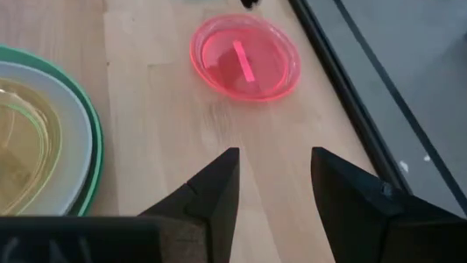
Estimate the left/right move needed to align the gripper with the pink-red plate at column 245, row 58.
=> 1.2 centimeters left.
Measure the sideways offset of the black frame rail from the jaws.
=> 12.6 centimeters right.
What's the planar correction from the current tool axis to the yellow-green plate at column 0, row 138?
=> 22.6 centimeters left, 5.4 centimeters down.
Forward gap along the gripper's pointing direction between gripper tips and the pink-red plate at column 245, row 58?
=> Roughly 30.9 centimeters.
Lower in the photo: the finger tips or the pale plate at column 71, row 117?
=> The finger tips.
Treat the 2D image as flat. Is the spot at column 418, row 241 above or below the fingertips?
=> Below.
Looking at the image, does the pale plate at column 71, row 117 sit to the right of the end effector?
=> No.
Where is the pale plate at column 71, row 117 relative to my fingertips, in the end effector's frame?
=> 16.9 centimeters left, 4.1 centimeters down, 14.0 centimeters forward.
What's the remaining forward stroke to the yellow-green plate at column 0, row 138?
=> Roughly 12.4 centimeters.
